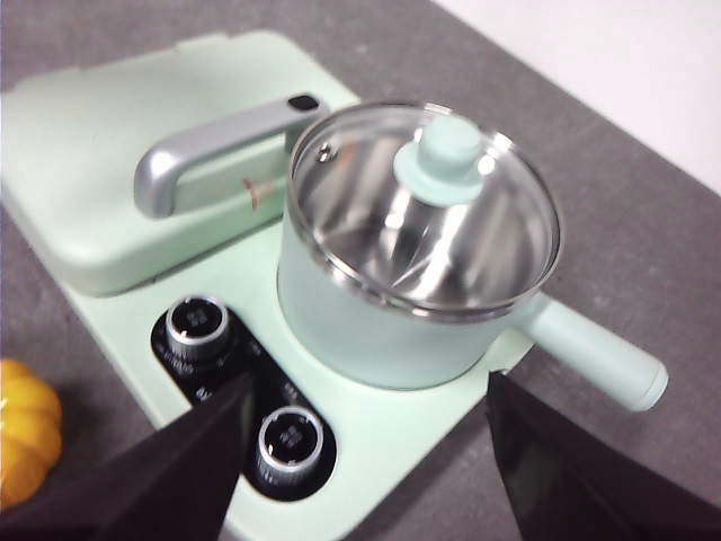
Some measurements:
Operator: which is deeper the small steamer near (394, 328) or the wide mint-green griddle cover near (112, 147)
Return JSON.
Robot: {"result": "wide mint-green griddle cover"}
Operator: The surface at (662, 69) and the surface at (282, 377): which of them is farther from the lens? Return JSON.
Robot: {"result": "surface at (662, 69)"}
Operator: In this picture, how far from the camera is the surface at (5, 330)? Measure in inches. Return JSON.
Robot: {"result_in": 13.1}
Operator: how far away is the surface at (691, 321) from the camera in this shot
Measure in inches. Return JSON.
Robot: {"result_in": 18.8}
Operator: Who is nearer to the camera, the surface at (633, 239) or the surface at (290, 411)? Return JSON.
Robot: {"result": "surface at (290, 411)"}
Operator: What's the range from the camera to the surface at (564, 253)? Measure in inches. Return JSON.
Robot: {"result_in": 19.6}
